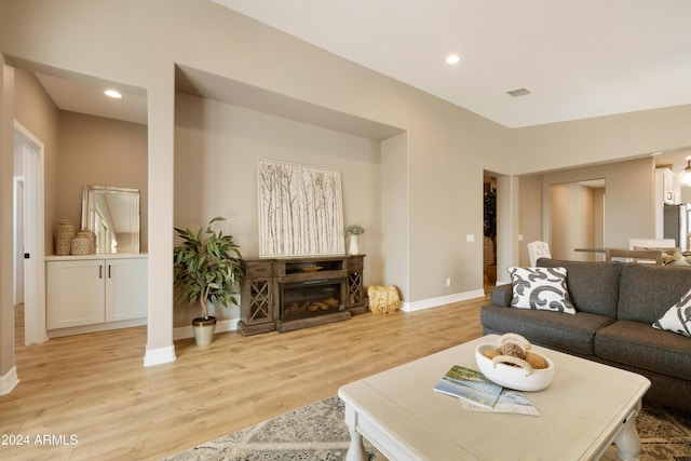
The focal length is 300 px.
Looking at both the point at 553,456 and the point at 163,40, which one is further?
the point at 163,40

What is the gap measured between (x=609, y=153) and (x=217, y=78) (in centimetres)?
593

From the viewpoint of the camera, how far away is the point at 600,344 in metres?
2.07

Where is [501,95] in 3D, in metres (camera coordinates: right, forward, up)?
(2.43, 4.62, 2.10)

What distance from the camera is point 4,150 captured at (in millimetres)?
2131

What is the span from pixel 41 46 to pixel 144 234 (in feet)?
8.44

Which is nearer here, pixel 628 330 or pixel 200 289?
pixel 628 330

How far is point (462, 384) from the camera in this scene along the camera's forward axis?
132 centimetres

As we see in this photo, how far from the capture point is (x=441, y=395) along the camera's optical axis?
1.25 m

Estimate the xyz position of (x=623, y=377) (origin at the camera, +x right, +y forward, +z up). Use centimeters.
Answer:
(132, 140, -69)

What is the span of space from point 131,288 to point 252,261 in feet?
5.27

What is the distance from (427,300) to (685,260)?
295 centimetres

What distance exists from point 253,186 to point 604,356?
3715mm

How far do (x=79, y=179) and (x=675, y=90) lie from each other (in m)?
8.04

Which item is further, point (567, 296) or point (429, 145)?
point (429, 145)

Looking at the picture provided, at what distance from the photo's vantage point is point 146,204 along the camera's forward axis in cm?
435

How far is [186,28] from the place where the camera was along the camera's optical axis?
9.09 feet

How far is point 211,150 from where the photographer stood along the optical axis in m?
3.51

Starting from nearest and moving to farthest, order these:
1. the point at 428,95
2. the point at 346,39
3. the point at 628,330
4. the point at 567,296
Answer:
1. the point at 628,330
2. the point at 567,296
3. the point at 346,39
4. the point at 428,95

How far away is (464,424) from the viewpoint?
107 cm

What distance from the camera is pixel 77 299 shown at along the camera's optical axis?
330cm

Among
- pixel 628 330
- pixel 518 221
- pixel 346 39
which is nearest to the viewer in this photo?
pixel 628 330

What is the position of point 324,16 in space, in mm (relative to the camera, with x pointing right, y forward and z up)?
(-215, 3021, 2182)
